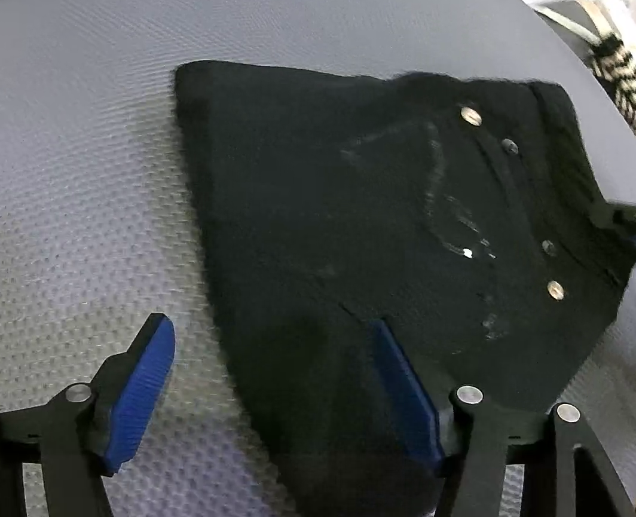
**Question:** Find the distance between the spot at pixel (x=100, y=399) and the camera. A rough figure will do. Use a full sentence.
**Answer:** The camera sees the spot at pixel (x=100, y=399) at a depth of 7 cm.

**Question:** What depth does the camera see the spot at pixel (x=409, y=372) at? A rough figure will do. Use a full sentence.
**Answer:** The depth at the spot at pixel (x=409, y=372) is 9 cm.

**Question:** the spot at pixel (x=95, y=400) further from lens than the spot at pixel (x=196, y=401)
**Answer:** No

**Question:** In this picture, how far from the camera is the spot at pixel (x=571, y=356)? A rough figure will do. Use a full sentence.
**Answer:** The range from the camera to the spot at pixel (x=571, y=356) is 17 cm.

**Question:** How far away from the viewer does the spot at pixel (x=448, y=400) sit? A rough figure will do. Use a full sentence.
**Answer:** The spot at pixel (x=448, y=400) sits 8 cm from the camera.

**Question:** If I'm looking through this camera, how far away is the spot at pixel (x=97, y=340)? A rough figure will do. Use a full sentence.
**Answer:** The distance between the lens and the spot at pixel (x=97, y=340) is 15 cm.

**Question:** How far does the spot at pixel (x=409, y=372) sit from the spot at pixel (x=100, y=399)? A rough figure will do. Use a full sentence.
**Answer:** A string stretched from the spot at pixel (x=100, y=399) to the spot at pixel (x=409, y=372) would measure 8 cm.

